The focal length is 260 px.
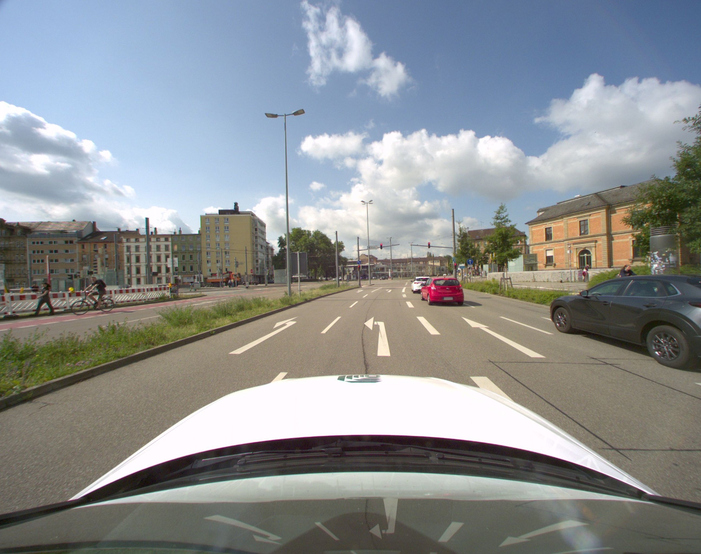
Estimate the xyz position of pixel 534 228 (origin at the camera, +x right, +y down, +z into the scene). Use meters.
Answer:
(35.23, -9.12, 51.66)

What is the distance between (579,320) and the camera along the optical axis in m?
6.24

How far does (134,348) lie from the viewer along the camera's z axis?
207 inches

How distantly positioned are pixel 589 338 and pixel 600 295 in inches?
43.0

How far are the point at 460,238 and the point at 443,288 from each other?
18.4 metres

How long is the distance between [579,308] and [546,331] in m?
1.00

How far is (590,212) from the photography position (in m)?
41.9

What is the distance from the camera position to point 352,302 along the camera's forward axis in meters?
14.9

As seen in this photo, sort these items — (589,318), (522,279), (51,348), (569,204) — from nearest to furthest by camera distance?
(51,348), (589,318), (522,279), (569,204)

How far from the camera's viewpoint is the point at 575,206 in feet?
146

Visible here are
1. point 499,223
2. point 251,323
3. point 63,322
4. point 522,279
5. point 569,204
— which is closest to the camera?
point 251,323

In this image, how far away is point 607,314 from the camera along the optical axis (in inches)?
216

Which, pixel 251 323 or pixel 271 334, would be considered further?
pixel 251 323

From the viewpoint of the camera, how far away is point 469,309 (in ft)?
38.4

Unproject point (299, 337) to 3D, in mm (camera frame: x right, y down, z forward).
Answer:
(-1419, 1553, 6629)

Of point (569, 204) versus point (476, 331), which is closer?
point (476, 331)

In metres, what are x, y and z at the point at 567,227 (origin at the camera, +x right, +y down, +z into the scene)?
(36.53, -8.22, 45.15)

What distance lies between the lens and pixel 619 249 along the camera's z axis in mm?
39222

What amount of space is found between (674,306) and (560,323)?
10.1ft

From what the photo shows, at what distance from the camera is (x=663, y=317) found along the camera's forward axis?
4.36m

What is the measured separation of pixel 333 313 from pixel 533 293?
10686 mm

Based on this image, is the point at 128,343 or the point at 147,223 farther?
the point at 147,223

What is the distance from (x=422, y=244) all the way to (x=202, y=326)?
3395 cm
